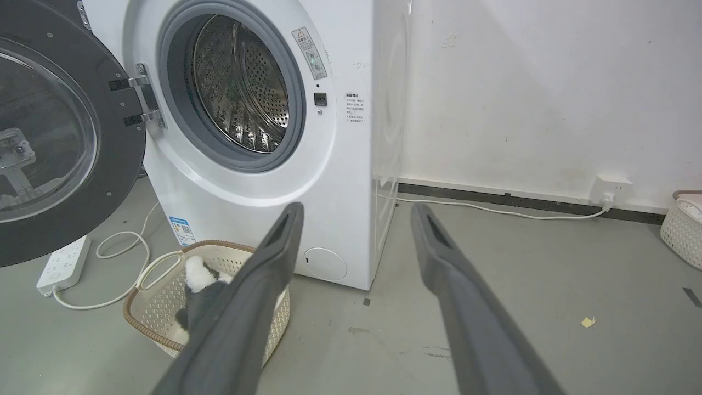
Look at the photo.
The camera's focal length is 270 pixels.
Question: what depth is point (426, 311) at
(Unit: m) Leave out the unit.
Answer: 0.650

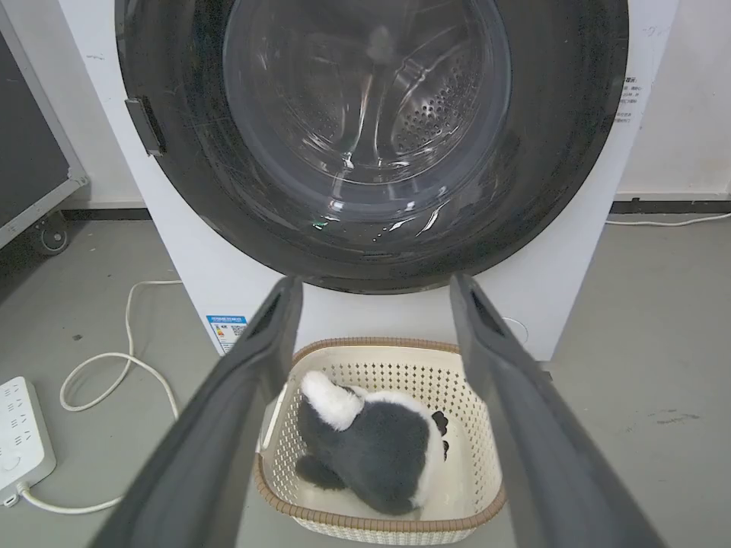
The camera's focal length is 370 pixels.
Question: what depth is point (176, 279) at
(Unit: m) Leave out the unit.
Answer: 0.963

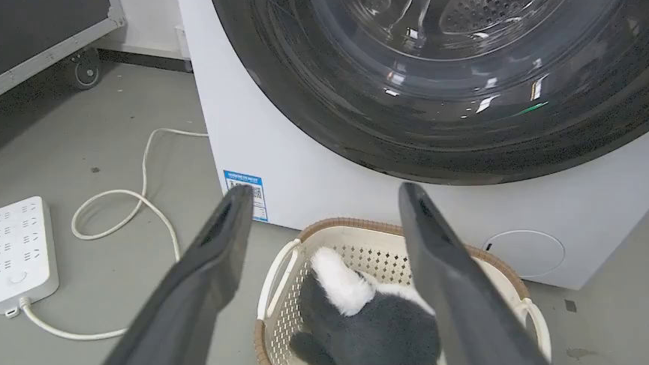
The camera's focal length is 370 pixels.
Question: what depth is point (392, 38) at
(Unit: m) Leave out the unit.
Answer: 0.433

